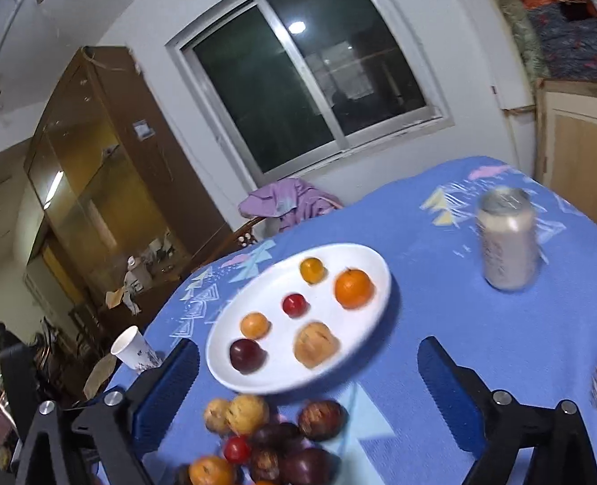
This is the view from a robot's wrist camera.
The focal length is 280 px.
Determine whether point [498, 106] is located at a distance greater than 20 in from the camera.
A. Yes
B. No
A.
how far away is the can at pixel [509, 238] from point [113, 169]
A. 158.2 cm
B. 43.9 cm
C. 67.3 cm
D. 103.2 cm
A.
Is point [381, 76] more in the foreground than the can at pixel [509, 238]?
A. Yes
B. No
B.
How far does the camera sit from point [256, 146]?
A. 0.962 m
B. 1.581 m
B.
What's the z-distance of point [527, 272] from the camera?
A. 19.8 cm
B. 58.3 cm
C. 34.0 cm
A.
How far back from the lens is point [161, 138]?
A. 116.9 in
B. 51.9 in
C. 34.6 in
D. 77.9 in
B.
